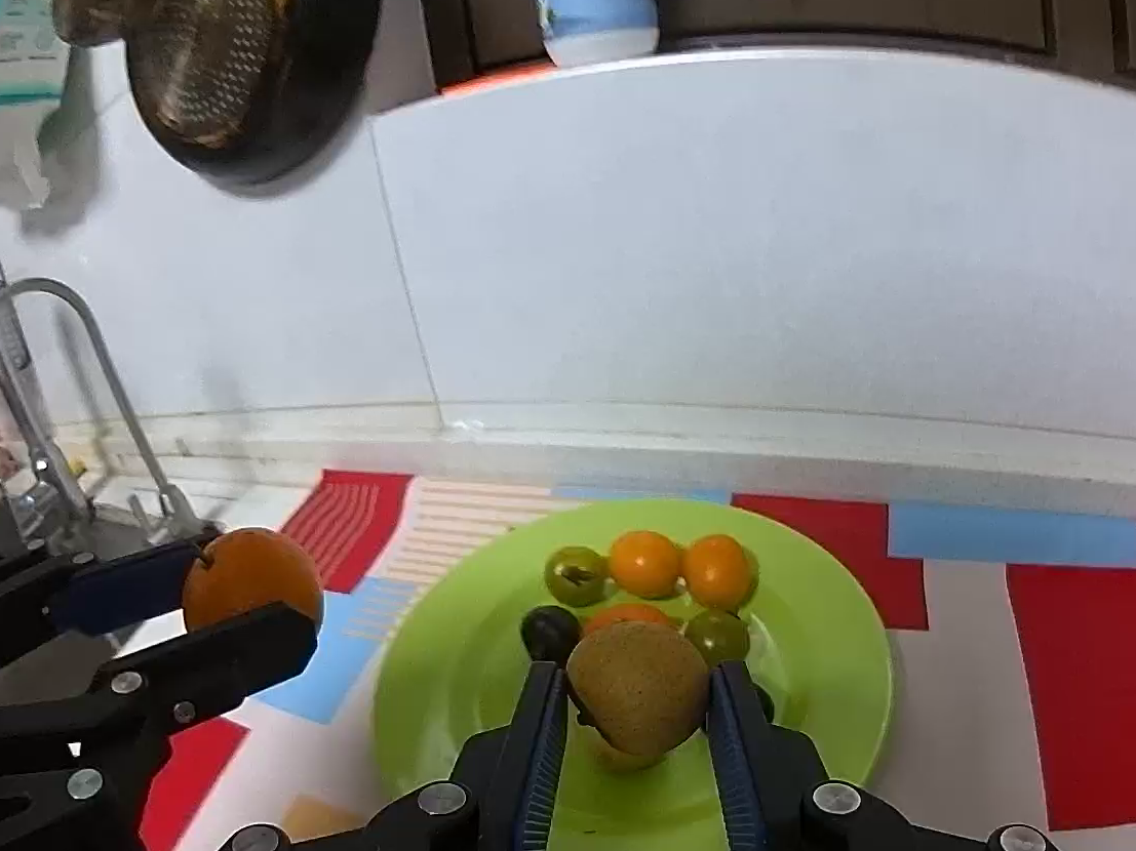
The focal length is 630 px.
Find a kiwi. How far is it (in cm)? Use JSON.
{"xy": [635, 676], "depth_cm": 10.8}
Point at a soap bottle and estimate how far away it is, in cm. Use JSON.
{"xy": [606, 0], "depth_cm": 22.8}
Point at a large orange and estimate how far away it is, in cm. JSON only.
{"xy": [247, 570], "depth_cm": 13.2}
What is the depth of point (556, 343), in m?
0.341
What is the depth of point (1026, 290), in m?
0.250
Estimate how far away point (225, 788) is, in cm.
23.0
